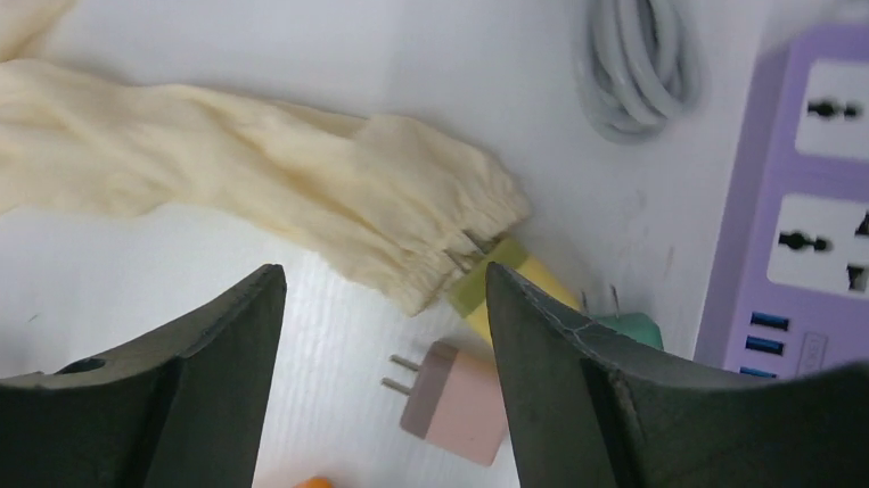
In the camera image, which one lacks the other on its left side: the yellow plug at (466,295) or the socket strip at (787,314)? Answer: The yellow plug
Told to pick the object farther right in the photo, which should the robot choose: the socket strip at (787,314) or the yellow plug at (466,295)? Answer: The socket strip
